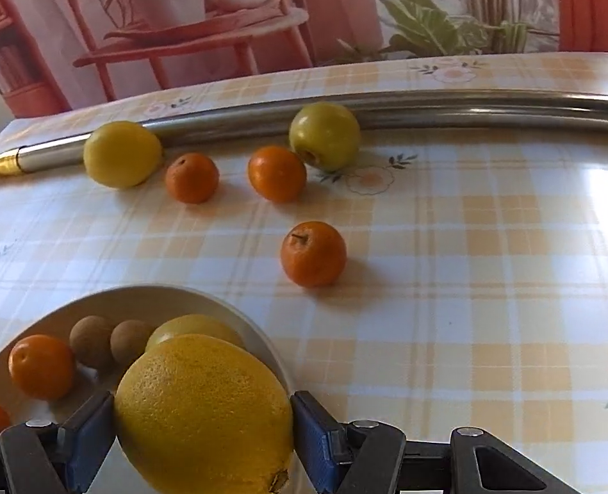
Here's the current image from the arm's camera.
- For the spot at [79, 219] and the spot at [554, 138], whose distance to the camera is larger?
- the spot at [79, 219]
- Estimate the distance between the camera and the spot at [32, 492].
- 58 millimeters
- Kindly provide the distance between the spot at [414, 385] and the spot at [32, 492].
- 177 millimeters
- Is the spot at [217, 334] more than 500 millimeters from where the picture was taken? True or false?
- false
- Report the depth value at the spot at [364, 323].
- 237 millimeters
